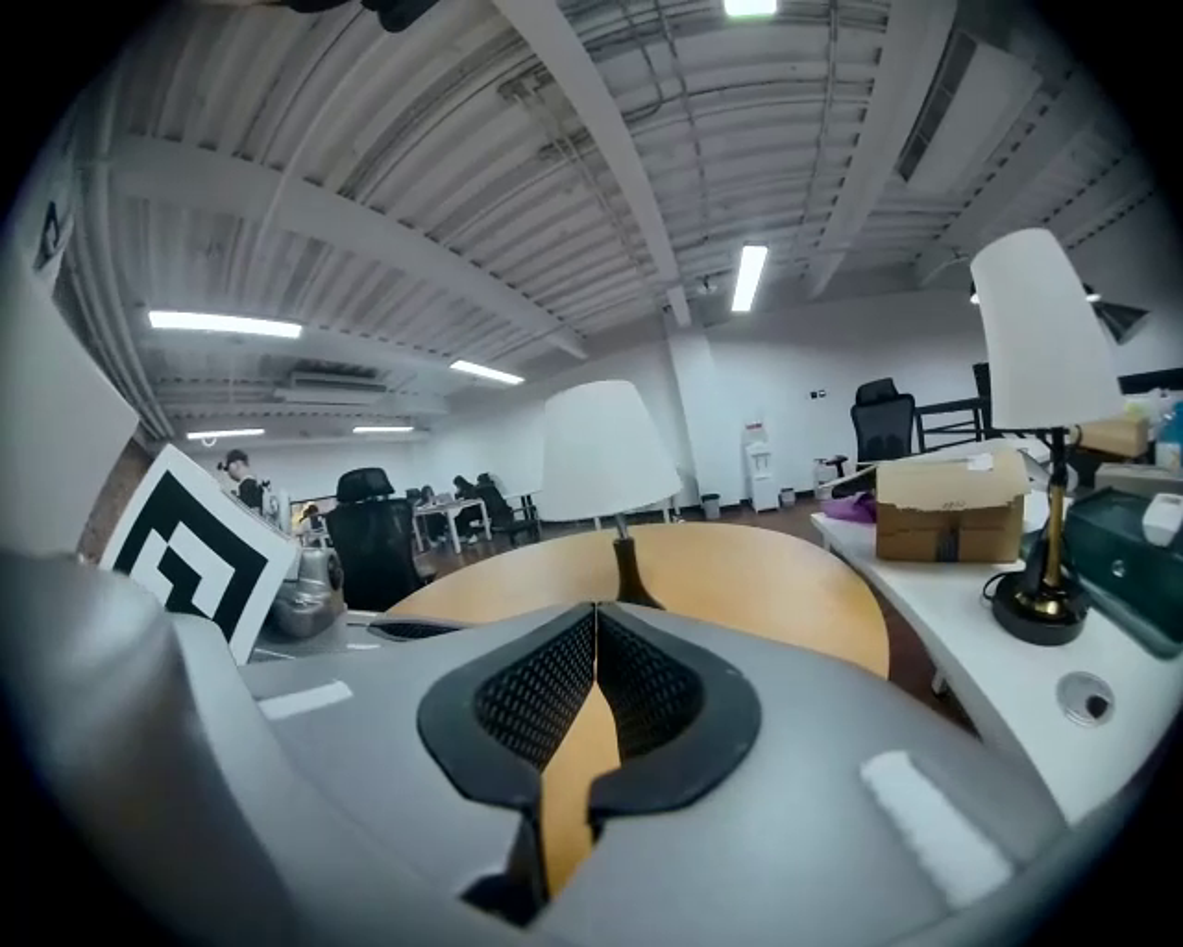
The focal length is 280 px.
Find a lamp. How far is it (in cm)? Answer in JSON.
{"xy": [609, 450], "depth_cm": 33.9}
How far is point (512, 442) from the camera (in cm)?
486.7
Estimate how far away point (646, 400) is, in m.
4.021
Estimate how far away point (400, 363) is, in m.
3.176
